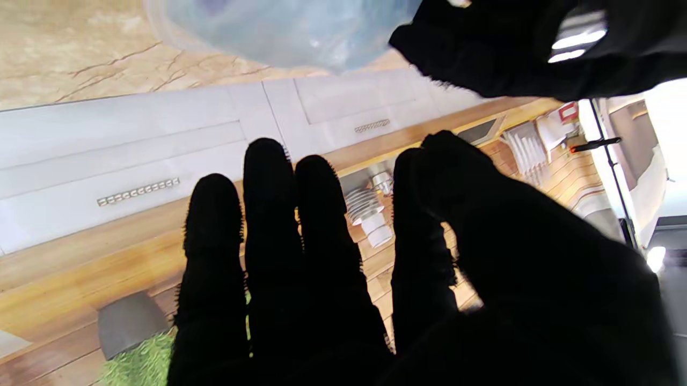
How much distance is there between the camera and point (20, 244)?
0.273m

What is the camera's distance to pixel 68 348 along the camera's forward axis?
277 mm

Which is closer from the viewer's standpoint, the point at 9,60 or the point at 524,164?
the point at 9,60

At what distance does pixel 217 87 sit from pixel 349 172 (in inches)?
8.71

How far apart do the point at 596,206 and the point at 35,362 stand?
1.155m

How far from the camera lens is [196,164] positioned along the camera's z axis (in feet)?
1.185

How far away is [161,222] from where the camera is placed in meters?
0.335

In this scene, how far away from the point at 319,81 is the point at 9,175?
1.245 ft

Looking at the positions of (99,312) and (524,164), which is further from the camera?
(524,164)

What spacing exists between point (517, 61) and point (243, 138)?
0.337 m

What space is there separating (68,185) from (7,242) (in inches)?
2.72

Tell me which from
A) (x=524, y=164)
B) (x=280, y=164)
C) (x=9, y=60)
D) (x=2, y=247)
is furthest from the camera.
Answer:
(x=524, y=164)

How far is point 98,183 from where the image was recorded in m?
0.309

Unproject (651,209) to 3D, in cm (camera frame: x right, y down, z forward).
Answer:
(203.8, 11.3, 189.8)

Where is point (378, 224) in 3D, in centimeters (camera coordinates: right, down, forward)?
(5.5, 5.1, 46.0)

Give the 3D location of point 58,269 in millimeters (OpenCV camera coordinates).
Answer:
(-282, 77, 286)

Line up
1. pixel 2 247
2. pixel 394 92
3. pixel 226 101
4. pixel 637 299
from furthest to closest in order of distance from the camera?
pixel 394 92 → pixel 226 101 → pixel 2 247 → pixel 637 299

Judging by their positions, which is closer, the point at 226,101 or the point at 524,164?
the point at 226,101

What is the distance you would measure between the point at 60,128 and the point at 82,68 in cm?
9.1

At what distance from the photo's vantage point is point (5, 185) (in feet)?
0.884

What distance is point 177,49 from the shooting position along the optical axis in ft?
0.851

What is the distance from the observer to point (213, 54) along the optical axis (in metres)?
0.284

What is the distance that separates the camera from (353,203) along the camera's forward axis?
45.2 centimetres
